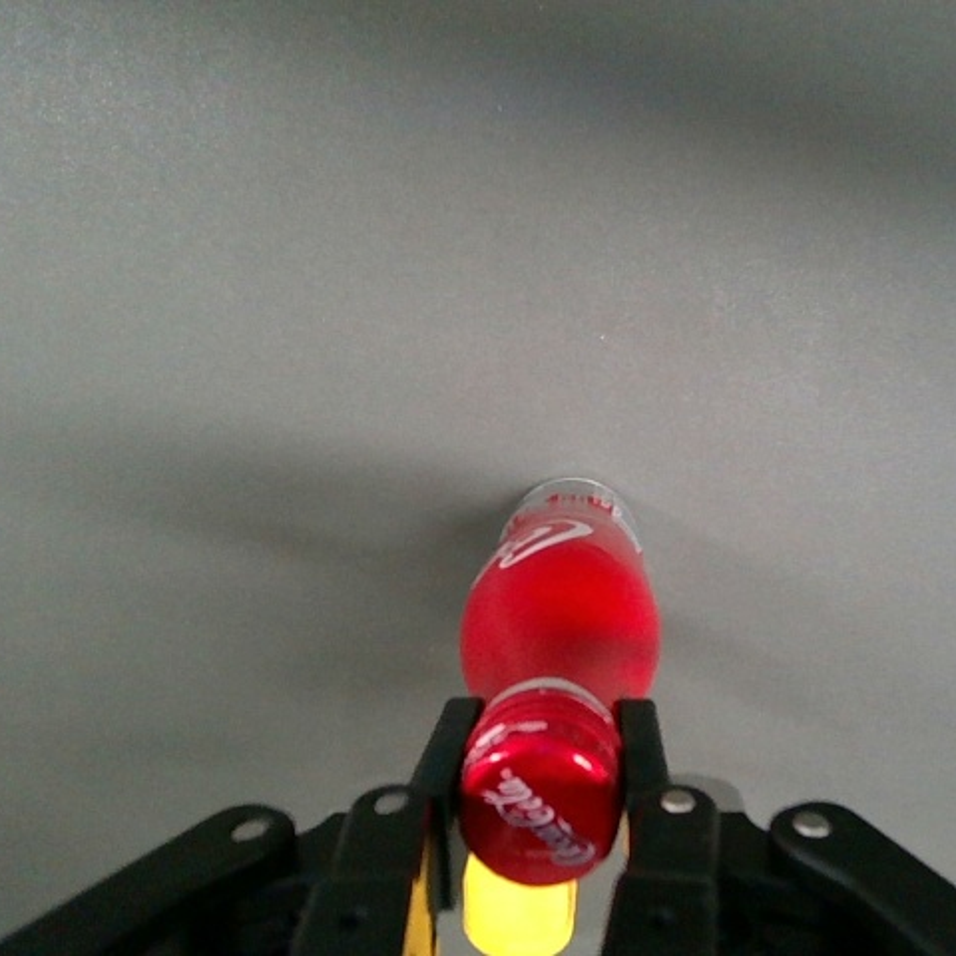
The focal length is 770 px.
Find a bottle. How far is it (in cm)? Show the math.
Location: (560, 628)
Opposite edges: (467, 682), (650, 682)
Span in pixels = 650 - 467 = 183 px
Real span ≈ 4.1 cm
Depth = focal length * real span / span in pixels = 770 * 4.1 / 183 = 17.3 cm
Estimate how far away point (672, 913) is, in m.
0.078
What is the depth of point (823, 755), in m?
0.309
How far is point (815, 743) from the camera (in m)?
0.308
